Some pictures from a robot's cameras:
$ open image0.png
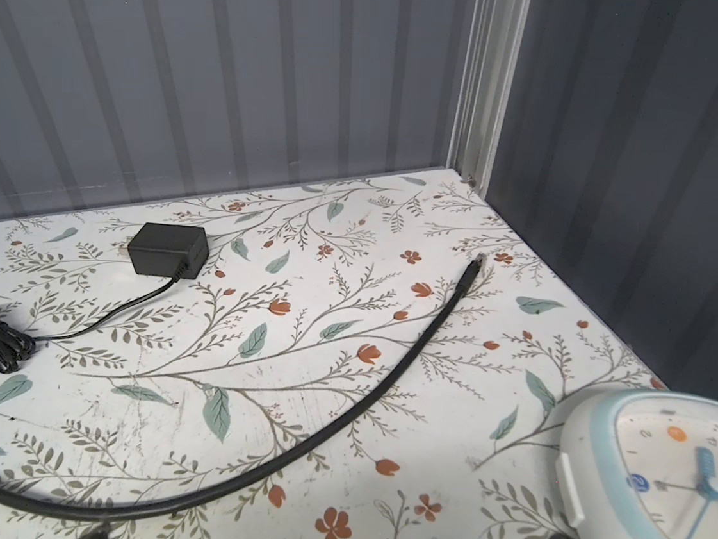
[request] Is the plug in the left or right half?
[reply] left
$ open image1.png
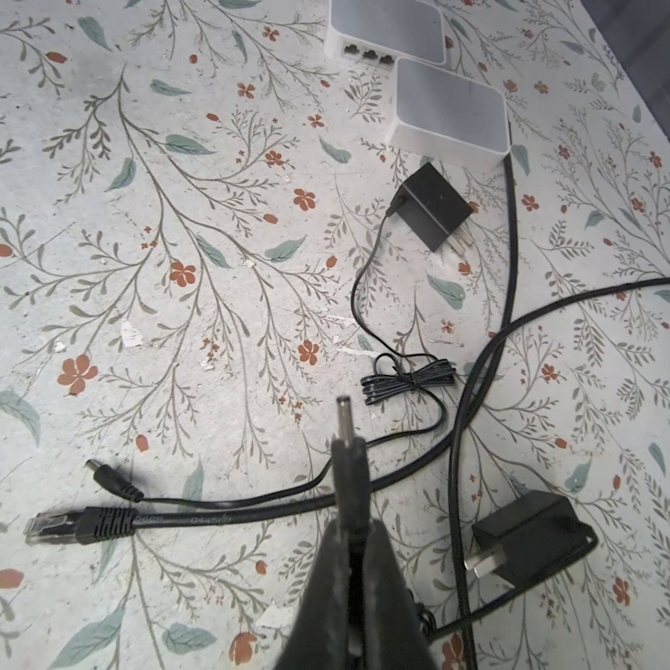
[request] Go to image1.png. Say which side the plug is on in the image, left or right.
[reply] right
